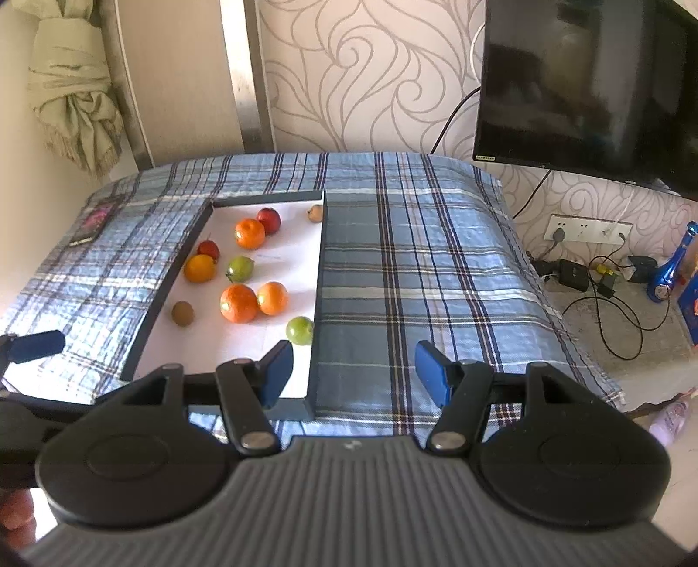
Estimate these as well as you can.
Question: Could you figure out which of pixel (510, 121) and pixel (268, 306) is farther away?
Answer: Pixel (510, 121)

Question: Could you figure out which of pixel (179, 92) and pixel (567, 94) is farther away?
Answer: Pixel (179, 92)

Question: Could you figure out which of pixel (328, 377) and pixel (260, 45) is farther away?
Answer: Pixel (260, 45)

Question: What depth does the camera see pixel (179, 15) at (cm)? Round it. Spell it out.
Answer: Forty-five centimetres

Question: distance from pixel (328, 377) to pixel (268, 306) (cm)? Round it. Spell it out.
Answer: Nine centimetres

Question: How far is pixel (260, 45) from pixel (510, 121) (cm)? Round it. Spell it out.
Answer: Fifty-four centimetres

